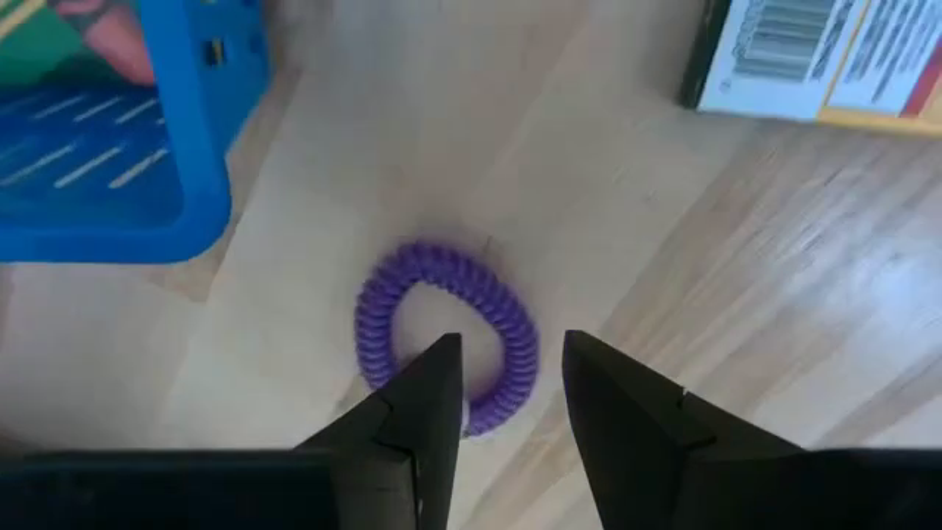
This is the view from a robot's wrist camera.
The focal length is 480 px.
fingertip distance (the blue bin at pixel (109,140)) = 8.9 cm
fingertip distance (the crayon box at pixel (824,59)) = 8.3 cm
